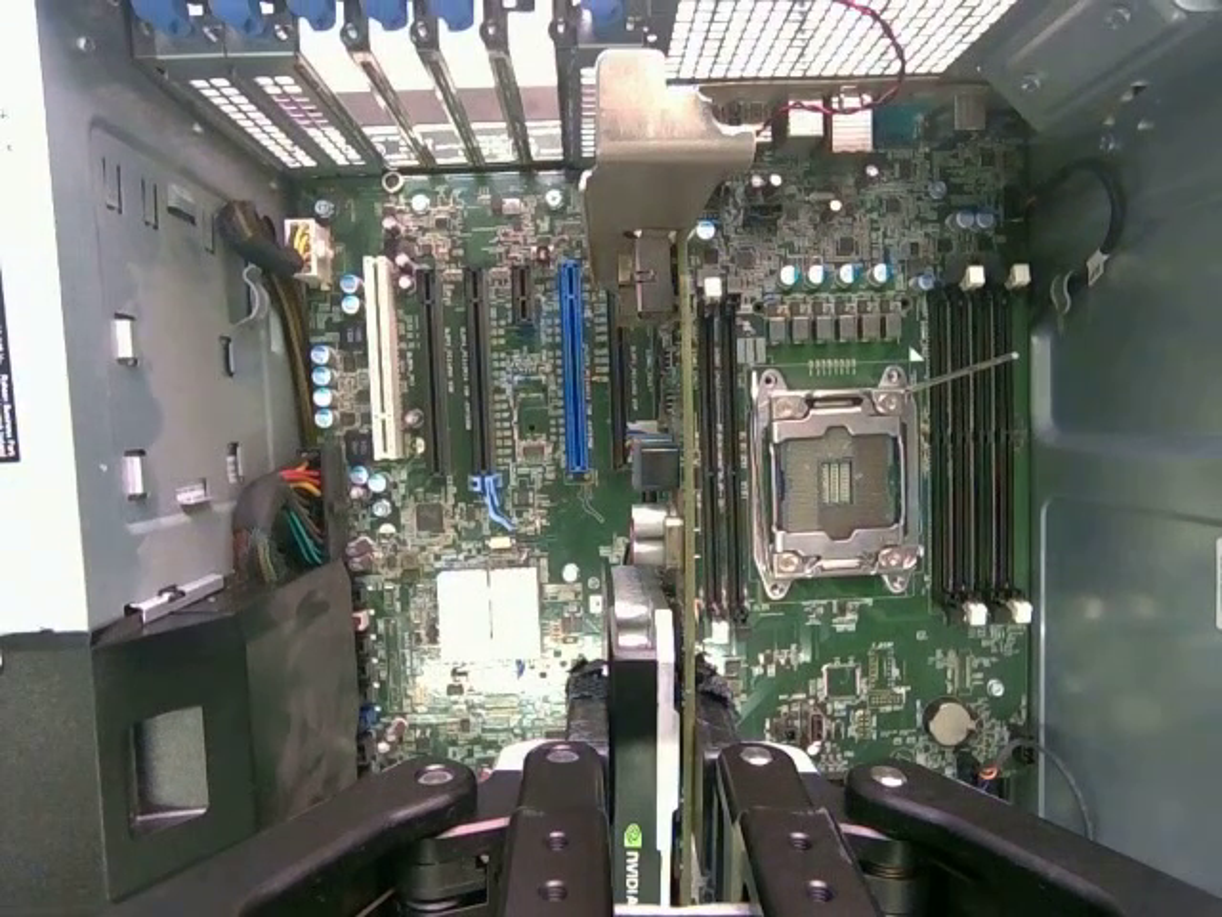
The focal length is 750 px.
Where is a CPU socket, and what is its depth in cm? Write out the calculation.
Location: (833, 449)
Opposite edges: (832, 390), (837, 576)
Span in the image = sqrt((837 - 832)^2 + (576 - 390)^2) = 186 px
True span: about 8.3 cm
Depth = focal length * true span / span in the image = 750 * 8.3 / 186 = 33.5 cm
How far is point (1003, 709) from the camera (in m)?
0.350
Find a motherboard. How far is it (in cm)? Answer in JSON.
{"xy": [489, 402], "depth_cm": 33.2}
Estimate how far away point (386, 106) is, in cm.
25.9
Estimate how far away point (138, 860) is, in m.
0.198
